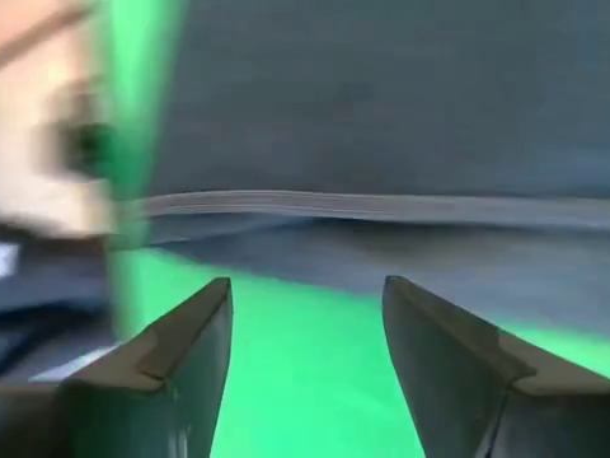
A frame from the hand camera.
Does pixel x=402, y=363 lie farther from the camera than pixel x=348, y=272? Return JSON.
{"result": false}
